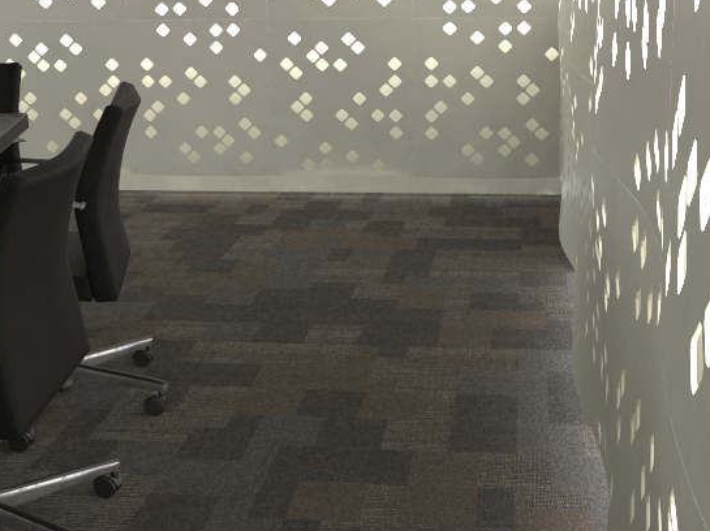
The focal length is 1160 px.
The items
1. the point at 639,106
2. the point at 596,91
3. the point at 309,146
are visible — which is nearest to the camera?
the point at 639,106

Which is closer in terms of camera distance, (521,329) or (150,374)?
(150,374)

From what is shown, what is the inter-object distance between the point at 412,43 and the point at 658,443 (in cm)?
365

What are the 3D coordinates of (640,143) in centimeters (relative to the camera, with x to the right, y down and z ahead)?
(37, -16, 149)

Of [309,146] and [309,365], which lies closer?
[309,365]

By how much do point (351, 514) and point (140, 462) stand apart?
1.72 feet

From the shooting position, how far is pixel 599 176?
72.5 inches

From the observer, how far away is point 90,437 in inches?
106

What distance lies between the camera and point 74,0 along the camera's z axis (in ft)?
15.6

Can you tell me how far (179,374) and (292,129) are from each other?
1969 mm

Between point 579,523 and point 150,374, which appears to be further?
point 150,374

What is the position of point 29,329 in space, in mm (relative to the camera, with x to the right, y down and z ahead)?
(-556, 109, 2003)

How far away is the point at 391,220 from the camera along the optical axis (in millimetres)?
4510

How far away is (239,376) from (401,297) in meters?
0.76

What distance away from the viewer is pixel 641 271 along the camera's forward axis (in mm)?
1494

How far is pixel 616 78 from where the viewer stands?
1676 millimetres

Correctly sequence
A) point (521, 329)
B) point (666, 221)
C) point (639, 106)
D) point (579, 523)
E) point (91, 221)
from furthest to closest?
1. point (521, 329)
2. point (91, 221)
3. point (579, 523)
4. point (639, 106)
5. point (666, 221)

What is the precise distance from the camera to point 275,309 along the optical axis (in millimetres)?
3512

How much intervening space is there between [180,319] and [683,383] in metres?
2.72

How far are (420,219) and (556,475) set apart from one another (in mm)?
2178

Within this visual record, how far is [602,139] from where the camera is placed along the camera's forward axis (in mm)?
1807

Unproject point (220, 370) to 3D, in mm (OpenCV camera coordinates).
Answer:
(-349, 272, 3052)

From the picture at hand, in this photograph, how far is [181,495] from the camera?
94.5 inches
